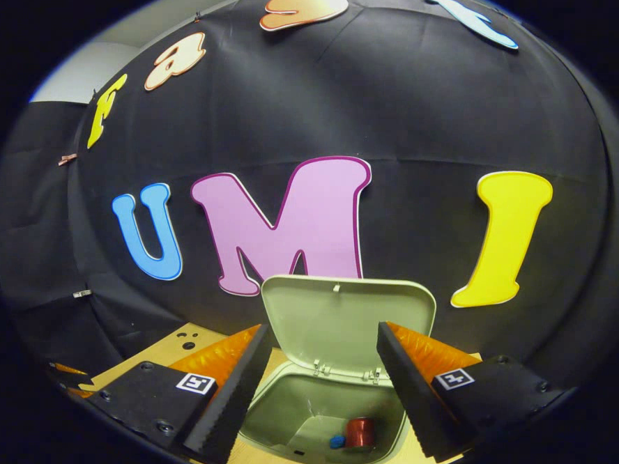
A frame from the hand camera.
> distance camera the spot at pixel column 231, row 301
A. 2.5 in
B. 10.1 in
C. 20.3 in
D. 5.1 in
C. 20.3 in
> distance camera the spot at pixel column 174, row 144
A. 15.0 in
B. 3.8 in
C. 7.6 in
A. 15.0 in
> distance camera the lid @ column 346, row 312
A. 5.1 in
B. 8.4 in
B. 8.4 in
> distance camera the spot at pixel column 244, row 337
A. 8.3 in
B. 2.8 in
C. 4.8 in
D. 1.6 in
C. 4.8 in
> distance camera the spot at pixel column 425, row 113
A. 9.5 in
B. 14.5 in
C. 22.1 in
A. 9.5 in
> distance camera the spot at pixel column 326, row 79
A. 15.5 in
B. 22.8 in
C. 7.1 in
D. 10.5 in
D. 10.5 in
